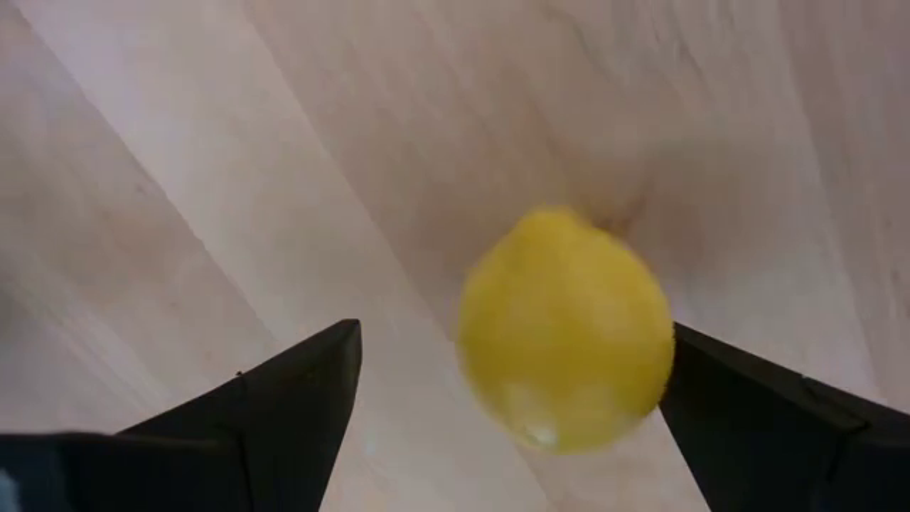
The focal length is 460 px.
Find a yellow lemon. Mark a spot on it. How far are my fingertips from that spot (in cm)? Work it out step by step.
Where the fingertips would meet: pixel (501, 336), depth ≈ 10.9 cm
Yellow lemon: pixel (566, 324), depth ≈ 8.3 cm
Ahead = object depth − fingertip depth = 8.3 − 10.9 = -2.6 cm
Right of the fingertips ≈ 0.9 cm
Down from the fingertips ≈ -0.6 cm
Straight-line distance = √(ahead² + right² + down²) = √((-2.6)² + 0.9² + (-0.6)²) = 2.8 cm
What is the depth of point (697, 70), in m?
0.095
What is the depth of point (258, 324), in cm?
13.5
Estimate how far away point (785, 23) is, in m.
0.090
